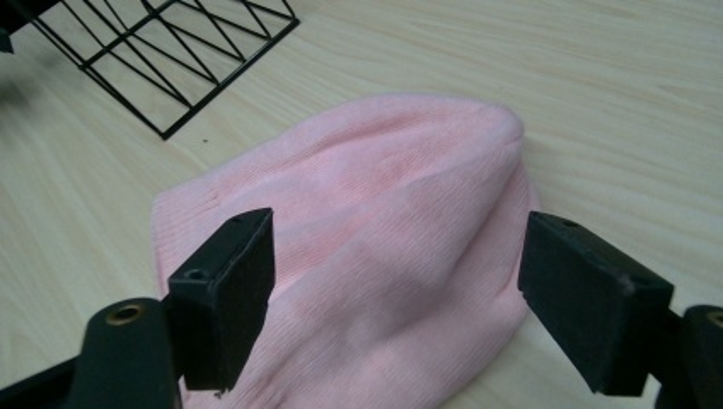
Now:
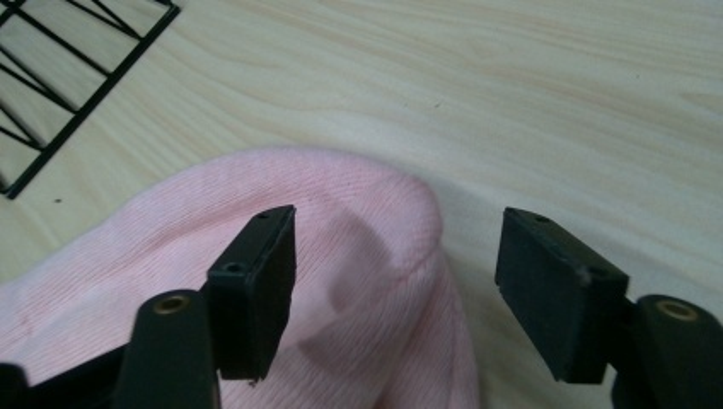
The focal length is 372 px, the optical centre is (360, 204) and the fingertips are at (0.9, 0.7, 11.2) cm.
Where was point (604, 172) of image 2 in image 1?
[613, 126]
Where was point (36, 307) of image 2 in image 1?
[225, 188]
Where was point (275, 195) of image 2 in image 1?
[409, 118]
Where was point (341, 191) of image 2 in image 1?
[454, 116]
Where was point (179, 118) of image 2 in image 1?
[305, 90]
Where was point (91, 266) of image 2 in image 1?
[269, 162]
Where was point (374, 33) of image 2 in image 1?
[453, 44]
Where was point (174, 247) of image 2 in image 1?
[334, 151]
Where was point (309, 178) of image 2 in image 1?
[434, 108]
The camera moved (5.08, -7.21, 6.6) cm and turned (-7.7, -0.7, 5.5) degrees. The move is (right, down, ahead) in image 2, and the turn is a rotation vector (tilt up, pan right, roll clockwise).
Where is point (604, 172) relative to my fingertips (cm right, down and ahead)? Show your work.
In image 1: (613, 126)
Lens distortion: small
With the camera's turn undone = (613, 126) rotated by (7.7, 0.7, -5.5) degrees = (619, 45)
Disparity in y = 45 - 172 = -127 px
Pixels from centre = 45 - 204 = -159 px
Depth = (focal length · move down - pixels from centre · move ahead) / disparity = (372 · (-7.21) - (-159) · 6.6) / (-127) = (-2682.12 - (-1049.4)) / (-127) = -1632.72 / (-127) = 12.9 cm
Right of the camera = (x - centre x) · depth / focal length = (604 - 360) · 12.9 / 372 = 8.5 cm
Down from the camera = (y - centre y) · depth / focal length = (172 - 204) · 12.9 / 372 = -1.1 cm
From the fingertips = (right, down, depth) - fingertips = (8.5, -1.1, 12.9) - (0.9, 0.7, 11.2) = (7.6, -1.8, 1.7) cm
If I closed now, would that point be between the fingertips? no
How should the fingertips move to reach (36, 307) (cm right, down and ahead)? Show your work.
In image 1: (225, 188)
Lens distortion: small
With the camera's turn undone = (225, 188) rotated by (7.7, 0.7, -5.5) degrees = (225, 151)
Disparity in x = 225 - 36 = 189 px
Pixels from centre = 225 - 360 = -135 px
Depth = (focal length · move right - pixels from centre · move ahead) / disparity = (372 · 5.08 - (-135) · 6.6) / 189 = (1889.76 - (-891)) / 189 = 2780.76 / 189 = 14.7 cm
Right of the camera = (x - centre x) · depth / focal length = (36 - 360) · 14.7 / 372 = -12.8 cm
Down from the camera = (y - centre y) · depth / focal length = (307 - 204) · 14.7 / 372 = 4.1 cm
From the fingertips = (right, down, depth) - fingertips = (-12.8, 4.1, 14.7) - (0.9, 0.7, 11.2) = (-13.7, 3.4, 3.5) cm
If I closed now, would that point be between the fingertips? no
